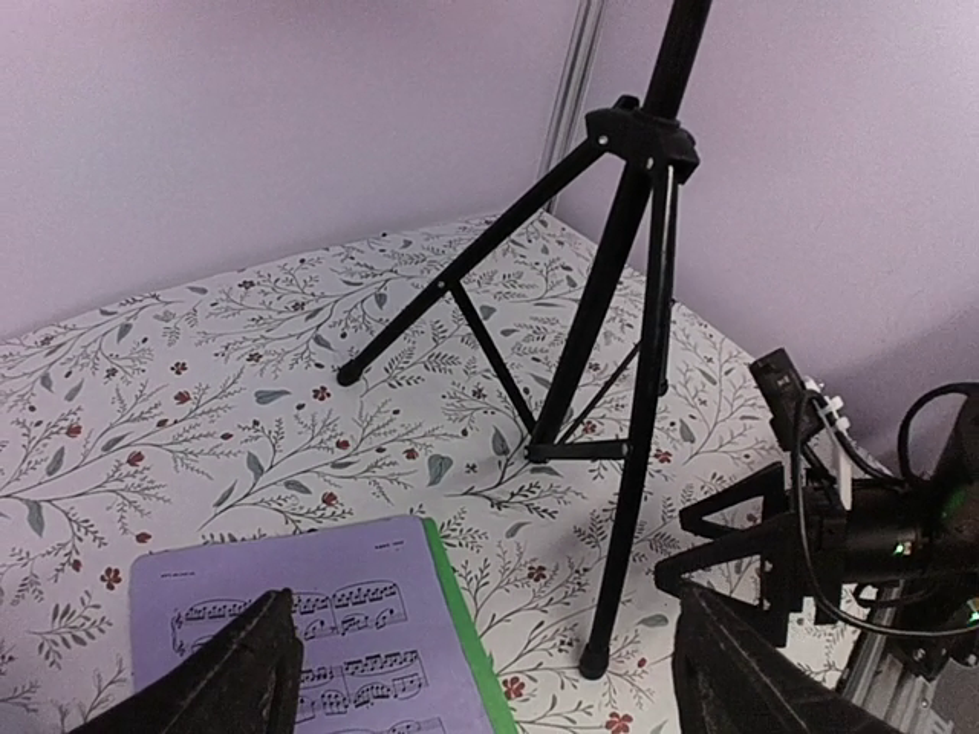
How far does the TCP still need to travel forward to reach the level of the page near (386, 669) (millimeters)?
106
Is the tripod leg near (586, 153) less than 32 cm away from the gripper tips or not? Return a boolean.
true
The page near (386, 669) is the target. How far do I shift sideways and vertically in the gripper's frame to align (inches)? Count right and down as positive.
-2.4, 7.9
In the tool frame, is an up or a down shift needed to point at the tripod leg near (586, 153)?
up
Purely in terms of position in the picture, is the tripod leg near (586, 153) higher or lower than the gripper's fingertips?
higher
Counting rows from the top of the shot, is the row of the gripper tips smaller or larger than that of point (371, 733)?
smaller
